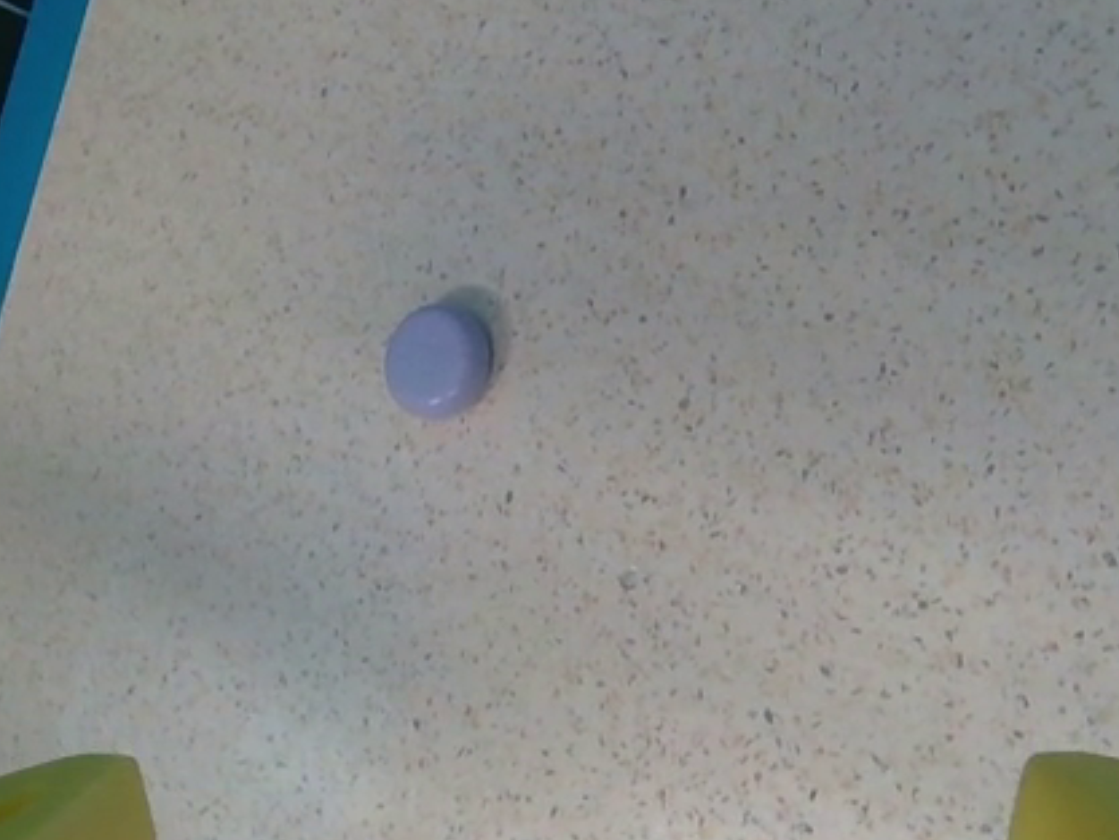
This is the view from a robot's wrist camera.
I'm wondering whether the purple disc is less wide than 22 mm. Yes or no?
no
